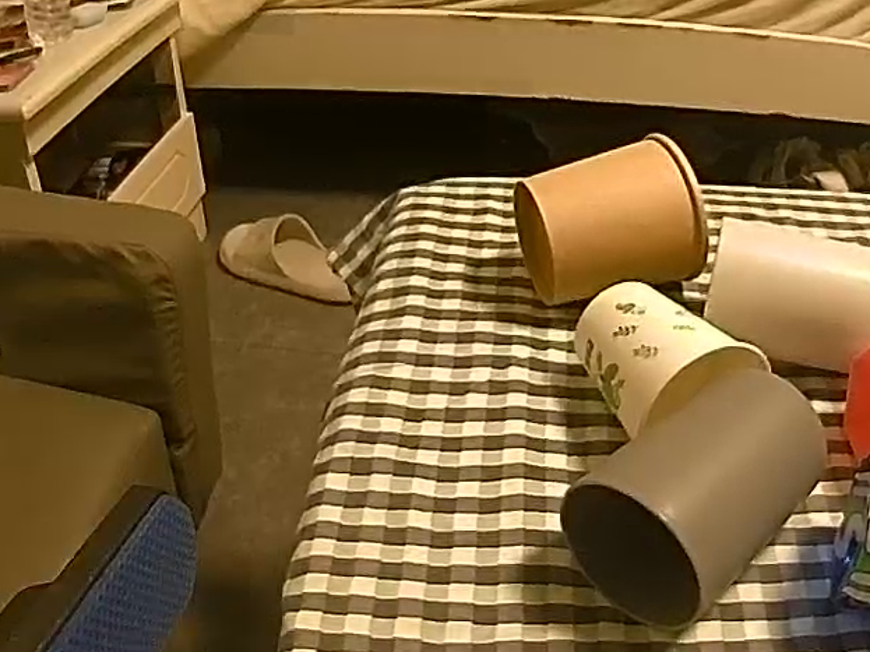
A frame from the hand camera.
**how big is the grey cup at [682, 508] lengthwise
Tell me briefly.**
Roughly 0.116 metres.

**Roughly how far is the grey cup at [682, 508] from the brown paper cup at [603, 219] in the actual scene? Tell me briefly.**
About 0.196 metres.

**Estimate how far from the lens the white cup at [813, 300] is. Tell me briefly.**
Around 0.422 metres.

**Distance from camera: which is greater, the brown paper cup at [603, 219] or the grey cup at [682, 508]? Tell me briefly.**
That's the brown paper cup.

